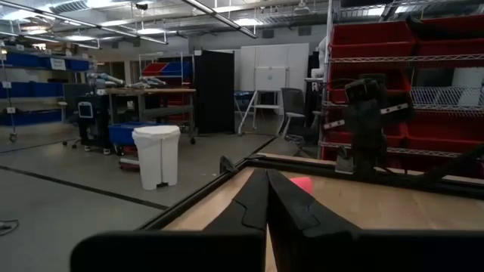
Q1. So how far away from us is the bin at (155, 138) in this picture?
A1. approximately 2.35 m

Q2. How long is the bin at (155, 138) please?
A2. approximately 0.63 m

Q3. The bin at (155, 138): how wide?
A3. approximately 0.37 m

